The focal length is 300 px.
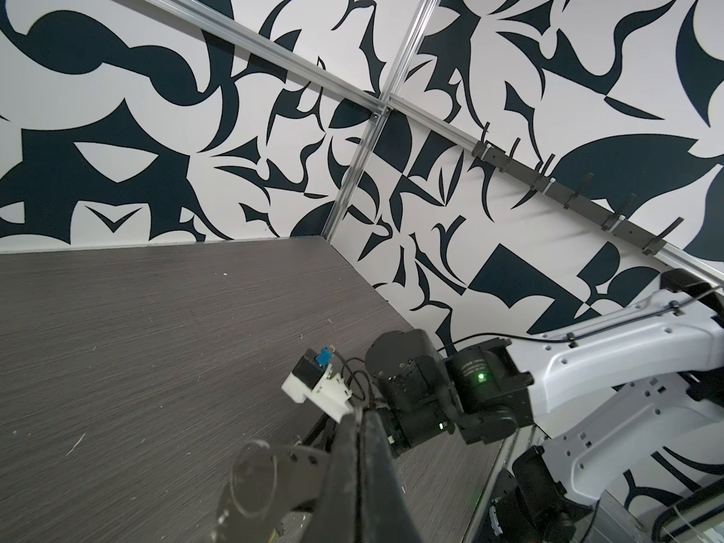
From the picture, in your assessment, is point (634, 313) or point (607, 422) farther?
point (607, 422)

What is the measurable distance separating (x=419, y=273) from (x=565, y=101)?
1.633 feet

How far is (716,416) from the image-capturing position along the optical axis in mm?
322

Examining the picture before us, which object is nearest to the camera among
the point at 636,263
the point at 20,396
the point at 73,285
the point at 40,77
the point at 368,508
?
the point at 368,508

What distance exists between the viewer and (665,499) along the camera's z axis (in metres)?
0.632

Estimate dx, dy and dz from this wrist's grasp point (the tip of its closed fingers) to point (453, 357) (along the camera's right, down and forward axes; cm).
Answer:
(10.9, 4.6, 26.6)

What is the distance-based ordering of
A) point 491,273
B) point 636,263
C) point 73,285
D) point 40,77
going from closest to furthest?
1. point 40,77
2. point 73,285
3. point 636,263
4. point 491,273

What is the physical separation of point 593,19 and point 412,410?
77.7 cm

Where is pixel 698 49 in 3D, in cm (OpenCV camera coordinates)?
(57.8, -35.8, 51.4)

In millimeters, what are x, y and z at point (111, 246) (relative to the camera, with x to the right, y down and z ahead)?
(-495, -47, 589)

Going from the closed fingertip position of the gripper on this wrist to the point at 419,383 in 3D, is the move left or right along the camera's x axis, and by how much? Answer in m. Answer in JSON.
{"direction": "right", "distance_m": 0.058}

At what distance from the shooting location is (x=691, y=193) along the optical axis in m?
0.542

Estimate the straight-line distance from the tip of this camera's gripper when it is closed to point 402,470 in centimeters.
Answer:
47.6

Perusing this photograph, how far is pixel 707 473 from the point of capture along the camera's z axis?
59.2 centimetres

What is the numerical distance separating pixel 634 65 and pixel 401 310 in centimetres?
71.8

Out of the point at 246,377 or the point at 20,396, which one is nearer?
the point at 20,396

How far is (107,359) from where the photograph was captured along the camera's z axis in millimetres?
413

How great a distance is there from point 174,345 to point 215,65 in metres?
0.464

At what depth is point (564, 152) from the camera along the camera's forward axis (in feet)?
2.119

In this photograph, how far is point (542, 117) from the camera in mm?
662

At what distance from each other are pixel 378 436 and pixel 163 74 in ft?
2.090

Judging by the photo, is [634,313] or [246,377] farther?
[246,377]

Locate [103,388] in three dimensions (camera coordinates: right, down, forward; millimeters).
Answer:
(-328, 138, 386)

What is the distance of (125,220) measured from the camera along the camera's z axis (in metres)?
0.582

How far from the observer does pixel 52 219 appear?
1.649 feet

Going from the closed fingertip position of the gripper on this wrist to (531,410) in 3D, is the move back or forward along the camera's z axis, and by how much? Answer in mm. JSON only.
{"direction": "forward", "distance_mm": 214}

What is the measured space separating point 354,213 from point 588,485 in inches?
31.76
